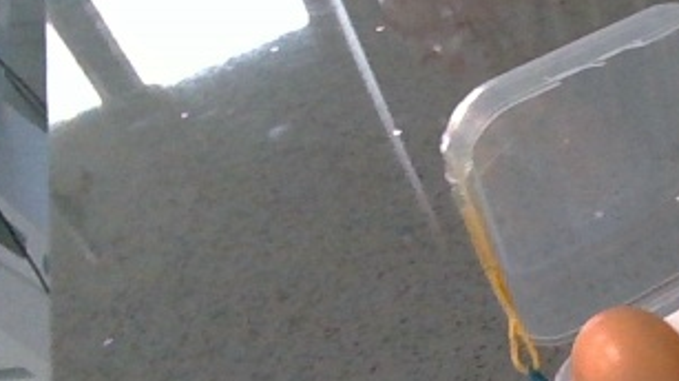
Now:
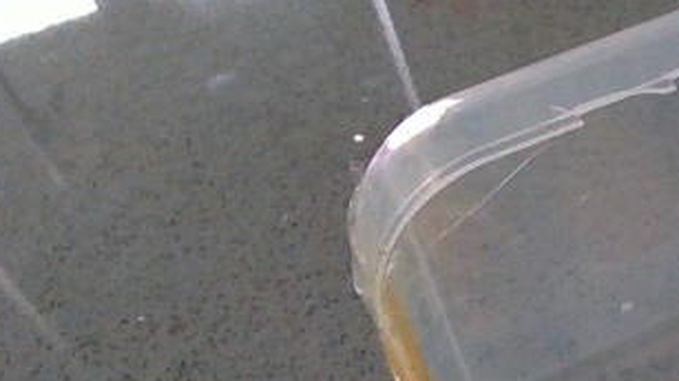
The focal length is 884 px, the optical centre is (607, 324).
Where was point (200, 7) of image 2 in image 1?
[250, 78]
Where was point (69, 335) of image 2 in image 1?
[202, 312]
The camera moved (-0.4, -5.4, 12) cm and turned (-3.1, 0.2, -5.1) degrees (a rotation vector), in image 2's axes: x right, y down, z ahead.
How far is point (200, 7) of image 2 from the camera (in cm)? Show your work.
Same point in image 1: (250, 78)
Lens distortion: small
With the camera's turn undone = (250, 78) rotated by (3.1, -0.2, 5.1) degrees = (266, -6)
Shift in x = 266 − 200 = 66 px
Pixels from centre = 266 − 607 = -341 px
Depth = (focal length × move right − pixels from centre × move ahead) ÷ shift = (884 × (-0.4) − (-341) × 12) ÷ 66 = (-353.6 − (-4092)) ÷ 66 = 3738.4 ÷ 66 = 56.6 cm
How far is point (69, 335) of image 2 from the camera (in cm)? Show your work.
Same point in image 1: (202, 312)
Lens distortion: small
With the camera's turn undone = (202, 312) rotated by (3.1, -0.2, 5.1) degrees = (202, 228)
Shift in x = 202 − 69 = 133 px
Pixels from centre = 202 − 607 = -405 px
Depth = (focal length × move right − pixels from centre × move ahead) ÷ shift = (884 × (-0.4) − (-405) × 12) ÷ 133 = (-353.6 − (-4860)) ÷ 133 = 4506.4 ÷ 133 = 33.9 cm
